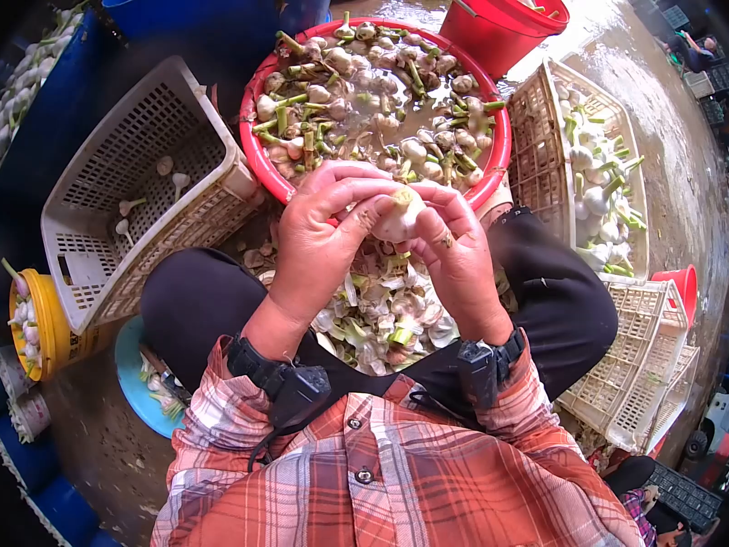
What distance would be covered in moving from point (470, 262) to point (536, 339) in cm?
19.3

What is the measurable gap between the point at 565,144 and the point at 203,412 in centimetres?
71.8

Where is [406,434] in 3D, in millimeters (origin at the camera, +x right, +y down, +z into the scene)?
(39, 150, 231)

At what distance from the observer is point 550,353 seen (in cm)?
29.8

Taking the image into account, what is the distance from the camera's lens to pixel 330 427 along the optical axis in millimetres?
269

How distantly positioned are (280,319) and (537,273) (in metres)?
0.37

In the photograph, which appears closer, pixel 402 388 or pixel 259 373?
pixel 259 373

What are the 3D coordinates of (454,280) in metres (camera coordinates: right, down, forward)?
(0.080, 0.006, 0.241)

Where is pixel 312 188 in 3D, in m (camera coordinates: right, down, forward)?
(-0.042, -0.069, 0.219)

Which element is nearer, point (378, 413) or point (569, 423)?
point (378, 413)

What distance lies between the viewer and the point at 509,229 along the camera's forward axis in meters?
0.51

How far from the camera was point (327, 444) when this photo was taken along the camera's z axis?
0.24 metres

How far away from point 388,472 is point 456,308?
163 mm

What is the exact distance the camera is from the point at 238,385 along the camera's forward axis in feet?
0.69

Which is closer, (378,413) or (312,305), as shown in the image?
(312,305)

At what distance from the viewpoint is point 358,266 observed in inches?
24.10

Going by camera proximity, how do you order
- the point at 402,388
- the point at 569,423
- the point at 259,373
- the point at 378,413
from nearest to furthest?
the point at 259,373 → the point at 378,413 → the point at 402,388 → the point at 569,423

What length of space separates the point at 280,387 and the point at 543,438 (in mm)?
281

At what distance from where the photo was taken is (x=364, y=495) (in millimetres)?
157

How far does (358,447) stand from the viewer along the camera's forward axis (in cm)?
20.9

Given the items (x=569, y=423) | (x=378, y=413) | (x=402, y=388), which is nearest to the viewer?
(x=378, y=413)

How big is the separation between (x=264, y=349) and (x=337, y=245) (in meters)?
0.11

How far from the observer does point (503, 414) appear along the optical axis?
0.846ft
